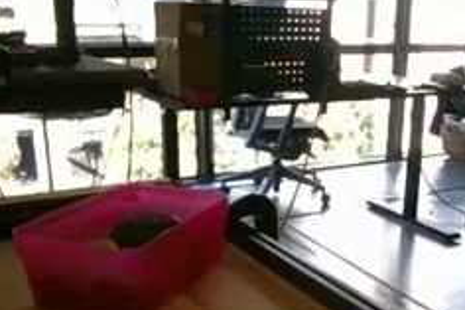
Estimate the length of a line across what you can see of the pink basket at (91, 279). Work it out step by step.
Actual size: about 18.7 cm
Opposite edges: (32, 288), (225, 218)
Size in pixels = sqrt((225 - 32)^2 + (288 - 218)^2) = 205 px
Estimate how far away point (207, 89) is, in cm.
247.5
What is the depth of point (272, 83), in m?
2.556
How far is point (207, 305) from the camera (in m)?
0.561
